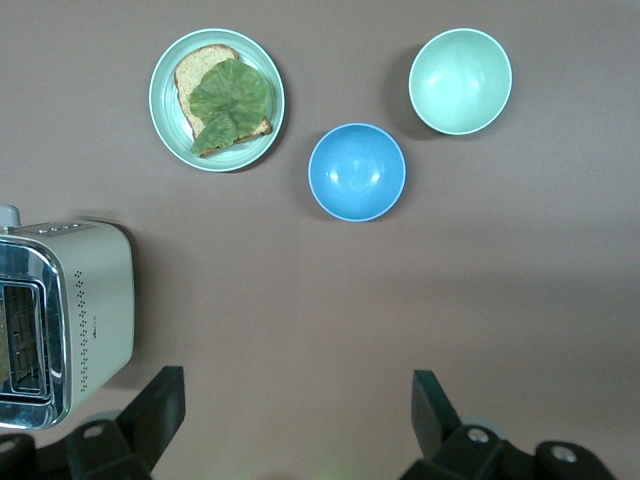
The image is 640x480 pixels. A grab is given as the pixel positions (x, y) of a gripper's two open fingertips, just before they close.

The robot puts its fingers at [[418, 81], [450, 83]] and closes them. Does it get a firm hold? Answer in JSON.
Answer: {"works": false, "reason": "misses"}

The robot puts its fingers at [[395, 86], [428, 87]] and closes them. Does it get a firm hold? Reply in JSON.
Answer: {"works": true}

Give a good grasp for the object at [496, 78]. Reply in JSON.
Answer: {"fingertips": [[463, 81], [513, 78]]}

